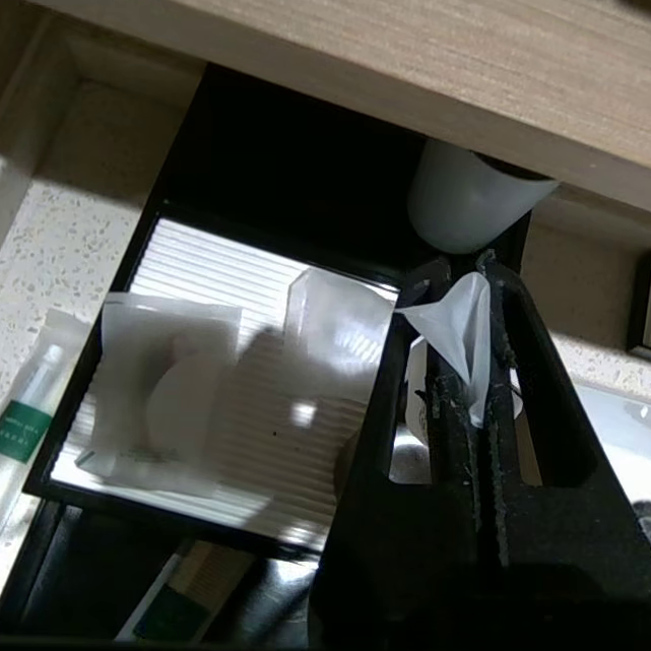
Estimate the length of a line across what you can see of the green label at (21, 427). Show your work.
True size ~ 2.8 cm
Opposite edges: (7, 456), (31, 408)
Size in the image = sqrt((31 - 7)**2 + (456 - 408)**2) = 54 px
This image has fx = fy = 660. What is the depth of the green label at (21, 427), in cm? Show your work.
Distance from the camera = focal length * true size / size in the image = 660 * 2.8 / 54 = 34.2 cm
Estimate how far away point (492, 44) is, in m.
0.165
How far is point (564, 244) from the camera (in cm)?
49.3
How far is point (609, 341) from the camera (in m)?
0.482
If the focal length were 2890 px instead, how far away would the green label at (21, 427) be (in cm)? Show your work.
Distance from the camera = focal length * true size / size in the image = 2890 * 2.8 / 54 = 149.9 cm
